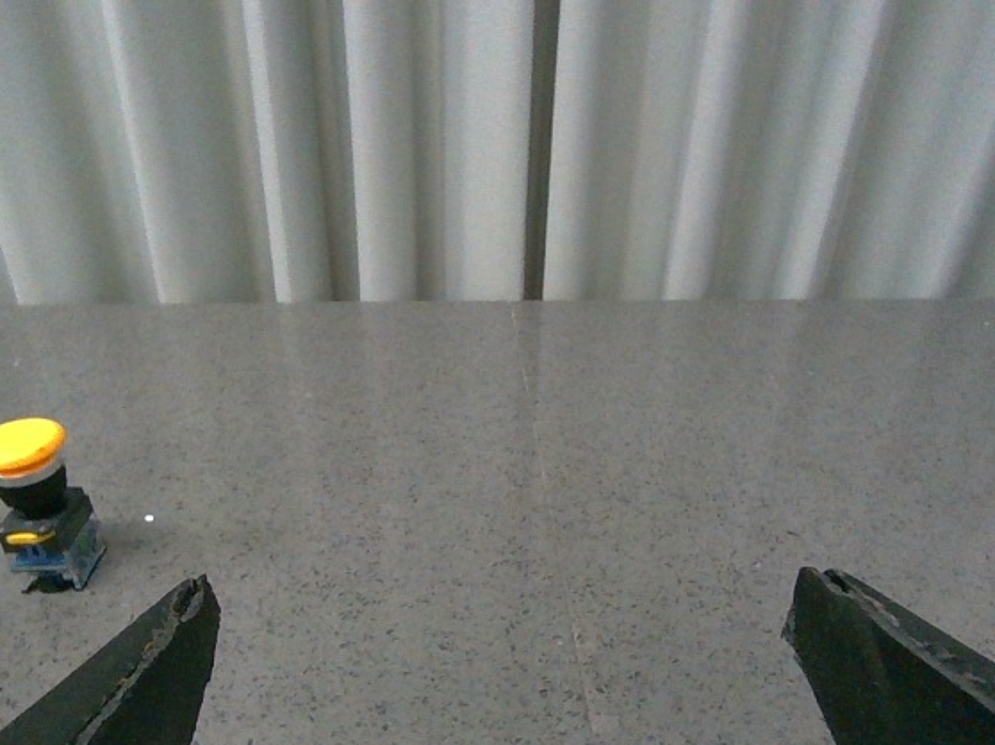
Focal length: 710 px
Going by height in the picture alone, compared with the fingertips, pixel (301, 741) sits lower.
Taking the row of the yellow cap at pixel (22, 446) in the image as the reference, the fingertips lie below it.
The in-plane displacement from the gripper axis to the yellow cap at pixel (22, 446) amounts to 7.3 inches to the left and 3.5 inches down.
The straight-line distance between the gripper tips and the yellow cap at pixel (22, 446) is 11.0 inches.
